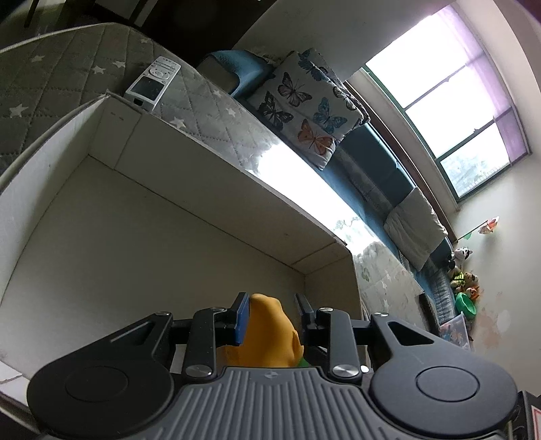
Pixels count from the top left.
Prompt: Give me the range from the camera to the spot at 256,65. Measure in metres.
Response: 1.084

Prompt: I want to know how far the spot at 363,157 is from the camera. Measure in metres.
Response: 1.690

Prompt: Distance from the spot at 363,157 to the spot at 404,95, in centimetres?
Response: 111.4

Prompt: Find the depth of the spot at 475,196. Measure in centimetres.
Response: 225.3

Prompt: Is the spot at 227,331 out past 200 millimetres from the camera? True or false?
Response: False.

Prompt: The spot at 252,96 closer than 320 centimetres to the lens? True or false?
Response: True.

